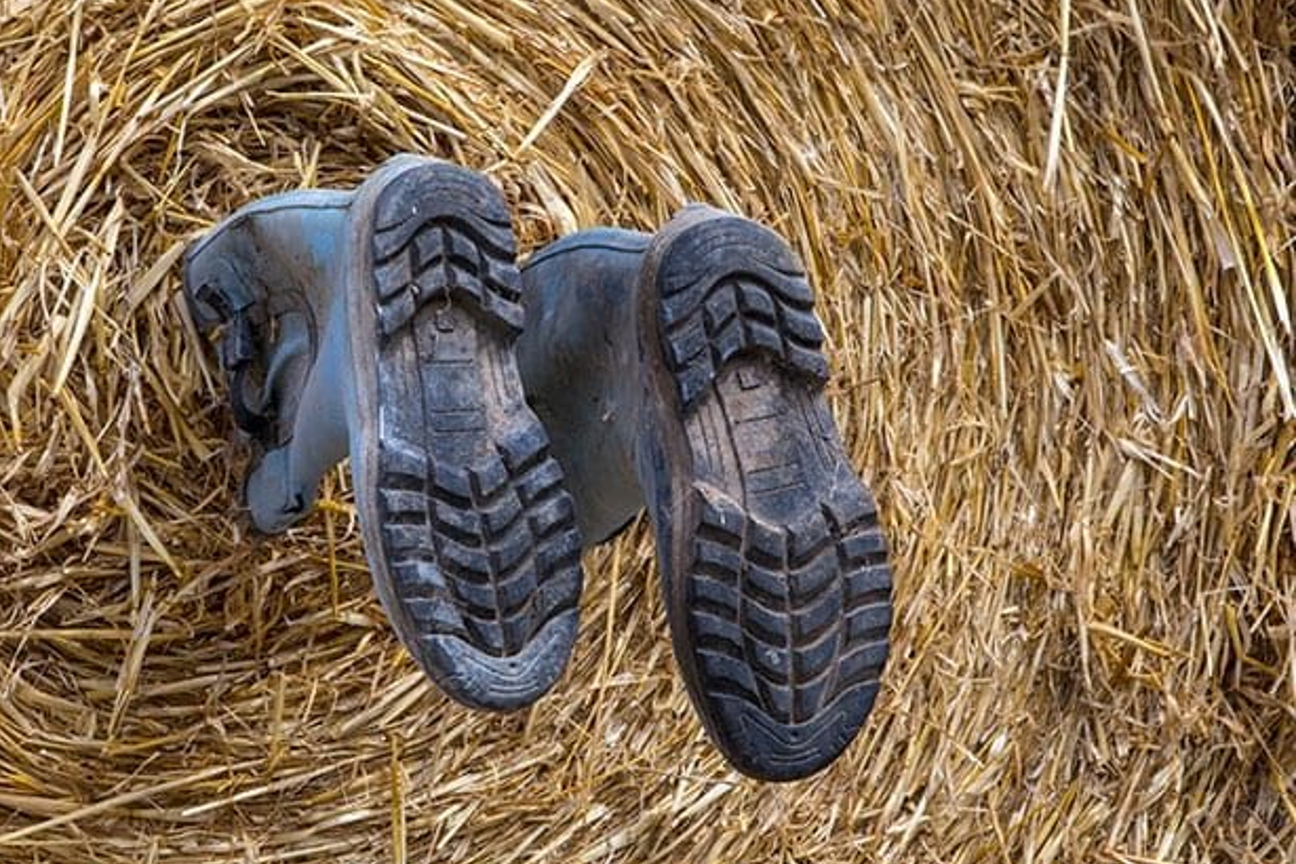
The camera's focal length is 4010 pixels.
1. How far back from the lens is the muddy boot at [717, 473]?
About 2.1 metres.
